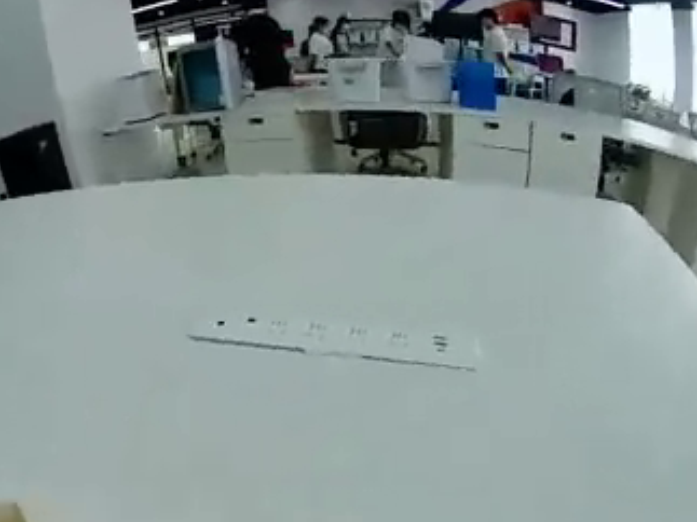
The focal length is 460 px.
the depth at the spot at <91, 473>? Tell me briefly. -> Somewhere near 28.2 centimetres.
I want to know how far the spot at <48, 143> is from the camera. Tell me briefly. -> 228.2 centimetres, roughly.
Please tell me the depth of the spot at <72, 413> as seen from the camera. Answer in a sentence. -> It's about 34.1 centimetres away.
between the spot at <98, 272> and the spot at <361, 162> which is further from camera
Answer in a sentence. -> It's the spot at <361, 162>.
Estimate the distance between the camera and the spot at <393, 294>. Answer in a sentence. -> Its depth is about 53.0 centimetres.
